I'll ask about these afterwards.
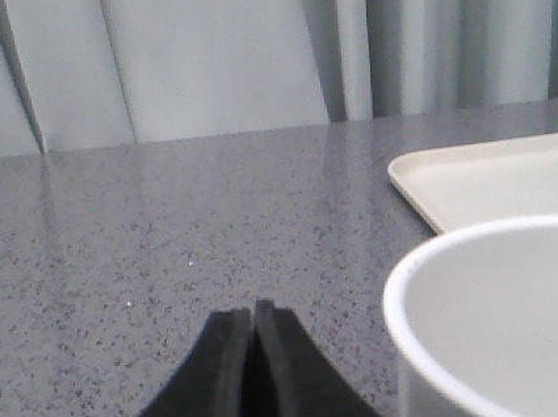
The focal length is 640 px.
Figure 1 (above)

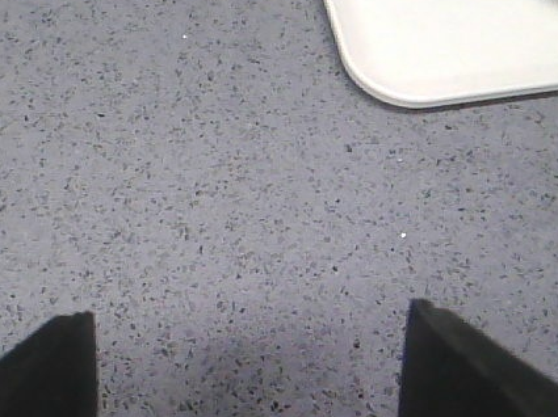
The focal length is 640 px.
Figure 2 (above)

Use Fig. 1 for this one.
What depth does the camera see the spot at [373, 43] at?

59.8 centimeters

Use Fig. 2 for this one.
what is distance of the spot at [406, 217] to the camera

28.4 centimeters

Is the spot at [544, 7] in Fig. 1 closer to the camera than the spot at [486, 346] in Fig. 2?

No

